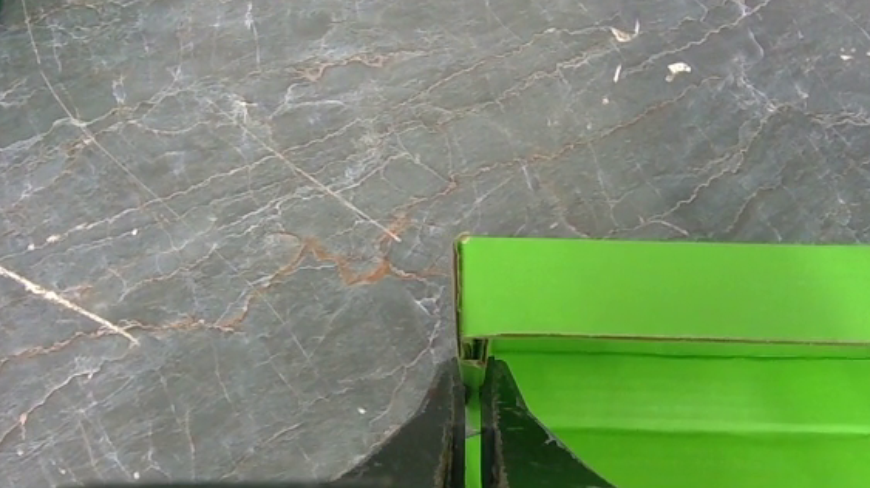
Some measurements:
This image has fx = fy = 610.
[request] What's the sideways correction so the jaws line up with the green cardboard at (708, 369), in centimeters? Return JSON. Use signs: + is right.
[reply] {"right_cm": 6.7}
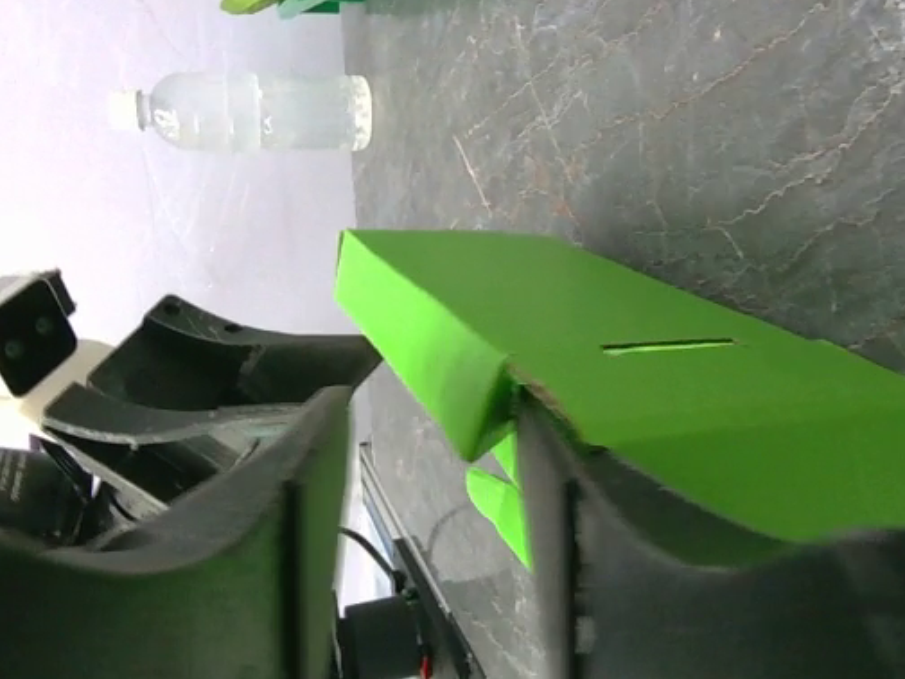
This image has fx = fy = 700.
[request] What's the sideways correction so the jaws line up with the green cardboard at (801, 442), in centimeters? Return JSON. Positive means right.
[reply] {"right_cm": 6.3}
